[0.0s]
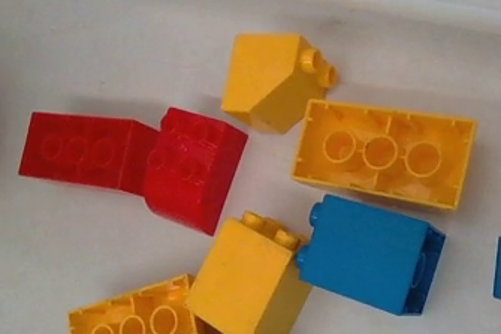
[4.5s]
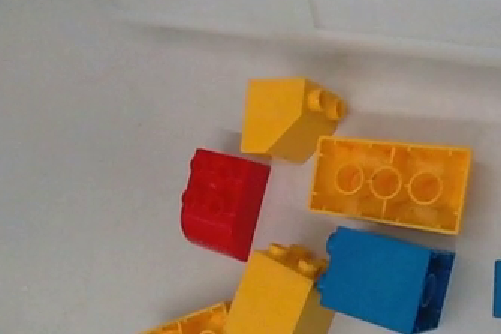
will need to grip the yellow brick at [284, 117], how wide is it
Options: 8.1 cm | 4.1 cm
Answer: 4.1 cm
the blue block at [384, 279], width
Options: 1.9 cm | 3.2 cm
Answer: 3.2 cm
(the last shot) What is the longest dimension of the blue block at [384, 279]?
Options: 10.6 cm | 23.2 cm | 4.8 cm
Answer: 4.8 cm
